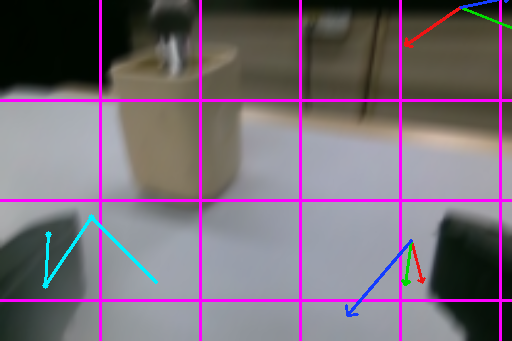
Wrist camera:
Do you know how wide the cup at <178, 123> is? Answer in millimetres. approximately 95 millimetres
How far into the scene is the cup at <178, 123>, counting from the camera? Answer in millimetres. approximately 263 millimetres
